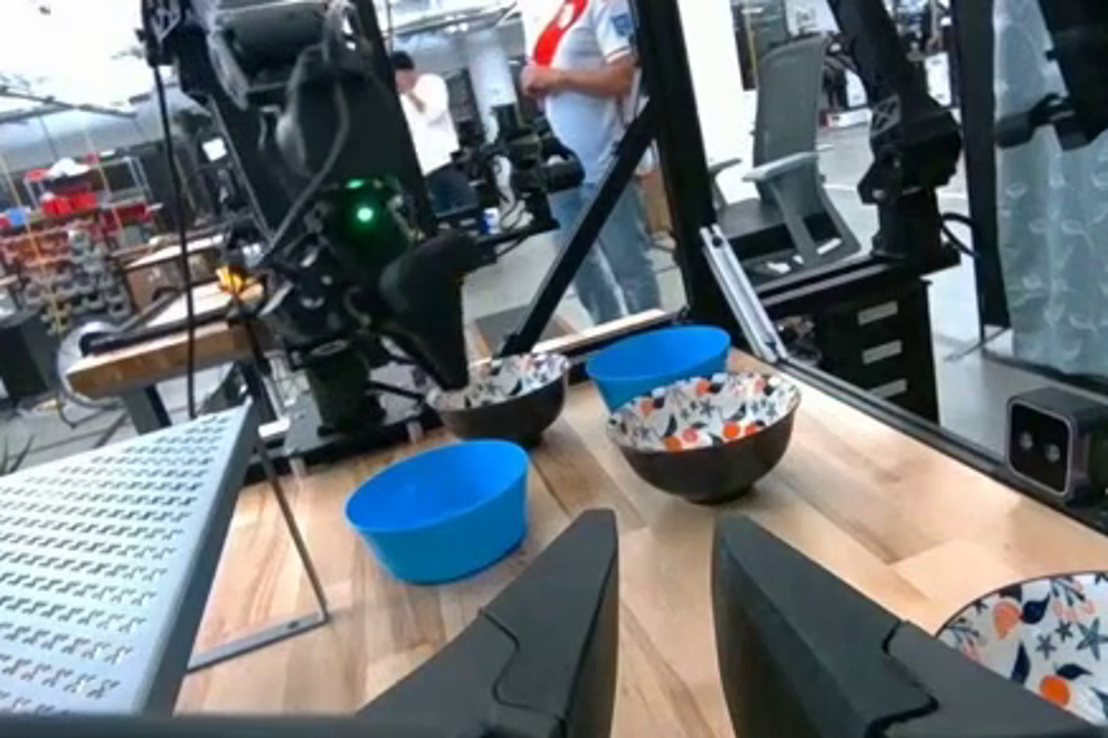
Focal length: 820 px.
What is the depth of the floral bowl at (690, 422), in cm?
58.3
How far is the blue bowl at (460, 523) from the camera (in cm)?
51.7
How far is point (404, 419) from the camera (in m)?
0.813
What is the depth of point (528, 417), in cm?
70.6
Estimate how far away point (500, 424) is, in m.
0.702
